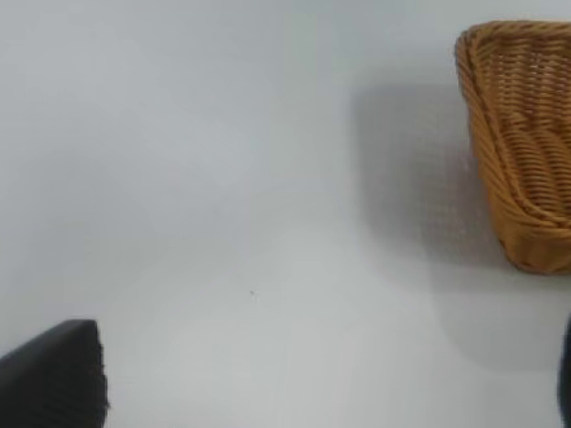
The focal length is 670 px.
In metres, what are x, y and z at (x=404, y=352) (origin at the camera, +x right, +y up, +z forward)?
(0.073, -0.086, 0.407)

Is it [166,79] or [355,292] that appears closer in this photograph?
[355,292]

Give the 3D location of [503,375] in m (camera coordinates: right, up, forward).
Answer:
(0.133, -0.099, 0.399)

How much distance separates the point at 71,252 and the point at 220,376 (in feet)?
0.437

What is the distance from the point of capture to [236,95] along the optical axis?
547 millimetres

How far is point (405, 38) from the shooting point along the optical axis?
601 millimetres

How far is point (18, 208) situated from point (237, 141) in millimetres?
158

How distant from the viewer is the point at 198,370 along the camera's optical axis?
0.398 m

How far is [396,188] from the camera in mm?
490

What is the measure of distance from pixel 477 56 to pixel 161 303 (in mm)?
269

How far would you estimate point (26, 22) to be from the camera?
1.950ft

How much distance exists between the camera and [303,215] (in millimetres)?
472

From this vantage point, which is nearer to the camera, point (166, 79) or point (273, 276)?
point (273, 276)

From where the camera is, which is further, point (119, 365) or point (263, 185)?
point (263, 185)

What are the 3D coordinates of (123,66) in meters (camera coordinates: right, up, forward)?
(-0.131, 0.121, 0.564)

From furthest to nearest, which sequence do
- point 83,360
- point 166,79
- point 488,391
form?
point 166,79 > point 488,391 > point 83,360

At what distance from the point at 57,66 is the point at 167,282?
0.762 ft

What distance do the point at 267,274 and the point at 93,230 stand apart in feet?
0.395

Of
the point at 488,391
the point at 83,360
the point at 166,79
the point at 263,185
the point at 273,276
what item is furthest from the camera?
the point at 166,79

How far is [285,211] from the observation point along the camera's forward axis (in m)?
0.473

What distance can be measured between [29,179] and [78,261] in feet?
0.273

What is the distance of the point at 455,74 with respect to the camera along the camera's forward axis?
0.573m

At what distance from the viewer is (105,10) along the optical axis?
0.609 m
